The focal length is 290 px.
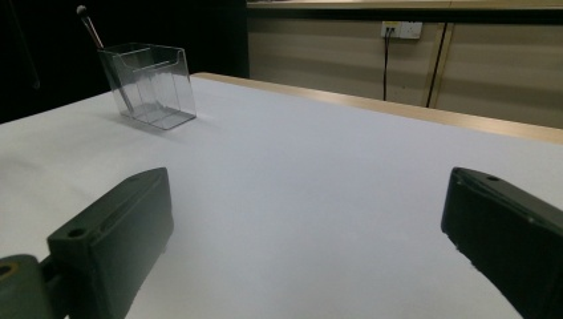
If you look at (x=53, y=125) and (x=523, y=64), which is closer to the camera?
(x=53, y=125)

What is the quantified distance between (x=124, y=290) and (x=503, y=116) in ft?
5.314

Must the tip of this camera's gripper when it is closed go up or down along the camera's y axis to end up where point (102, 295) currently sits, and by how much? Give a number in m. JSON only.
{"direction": "down", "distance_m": 0.021}

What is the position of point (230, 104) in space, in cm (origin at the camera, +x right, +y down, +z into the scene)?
(-8.4, -9.1, 48.2)

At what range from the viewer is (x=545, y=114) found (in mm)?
1209

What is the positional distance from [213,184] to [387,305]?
19.0 cm

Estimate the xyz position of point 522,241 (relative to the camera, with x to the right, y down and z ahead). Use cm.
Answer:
(5.4, 1.8, 6.4)

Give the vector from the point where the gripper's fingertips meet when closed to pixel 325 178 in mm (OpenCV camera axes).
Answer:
(37, 13, 179)

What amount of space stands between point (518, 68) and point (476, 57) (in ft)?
0.528

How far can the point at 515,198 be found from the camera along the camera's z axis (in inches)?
2.71

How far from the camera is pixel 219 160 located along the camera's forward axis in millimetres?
332

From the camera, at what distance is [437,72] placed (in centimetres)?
133.9

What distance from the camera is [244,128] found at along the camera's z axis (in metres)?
0.401

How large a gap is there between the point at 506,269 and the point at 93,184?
0.346m

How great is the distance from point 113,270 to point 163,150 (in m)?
0.318

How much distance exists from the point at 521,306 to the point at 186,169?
0.300m

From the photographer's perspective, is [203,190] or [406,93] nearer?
[203,190]

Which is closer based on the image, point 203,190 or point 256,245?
point 256,245

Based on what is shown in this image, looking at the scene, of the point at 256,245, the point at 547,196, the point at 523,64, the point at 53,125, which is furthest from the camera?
the point at 523,64

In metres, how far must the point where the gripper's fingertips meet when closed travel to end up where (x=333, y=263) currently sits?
0.119

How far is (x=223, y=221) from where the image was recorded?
9.74 inches

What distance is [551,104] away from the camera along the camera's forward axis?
118.3 cm

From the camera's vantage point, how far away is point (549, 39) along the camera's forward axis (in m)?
1.097

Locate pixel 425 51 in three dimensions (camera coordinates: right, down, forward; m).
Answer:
(0.663, -0.495, 1.315)

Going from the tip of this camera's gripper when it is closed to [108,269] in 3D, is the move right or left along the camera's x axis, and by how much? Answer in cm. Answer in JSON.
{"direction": "left", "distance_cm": 4.5}

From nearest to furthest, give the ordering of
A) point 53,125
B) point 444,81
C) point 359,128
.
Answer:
point 359,128
point 53,125
point 444,81

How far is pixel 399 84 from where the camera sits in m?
1.443
